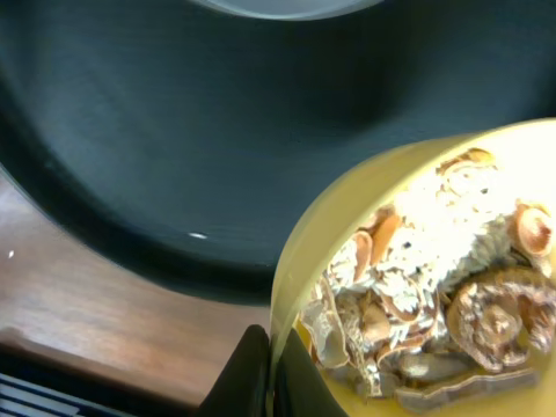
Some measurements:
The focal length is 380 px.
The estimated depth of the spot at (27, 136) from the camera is 230 mm.
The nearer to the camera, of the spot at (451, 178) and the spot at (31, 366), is the spot at (451, 178).
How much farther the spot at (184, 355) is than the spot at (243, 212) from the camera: 62 mm.
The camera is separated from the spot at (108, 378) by 319 mm.
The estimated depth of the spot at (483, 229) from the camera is 132 mm.
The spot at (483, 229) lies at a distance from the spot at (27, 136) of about 255 mm.
